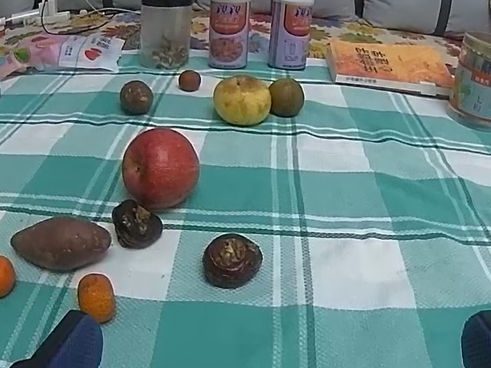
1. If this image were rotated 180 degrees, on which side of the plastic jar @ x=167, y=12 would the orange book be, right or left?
left
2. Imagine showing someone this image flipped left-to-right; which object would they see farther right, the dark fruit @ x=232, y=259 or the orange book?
the dark fruit
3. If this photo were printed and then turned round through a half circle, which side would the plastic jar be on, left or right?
right
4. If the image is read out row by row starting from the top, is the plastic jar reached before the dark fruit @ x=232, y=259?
yes
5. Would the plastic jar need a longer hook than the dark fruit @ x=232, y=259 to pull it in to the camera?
yes
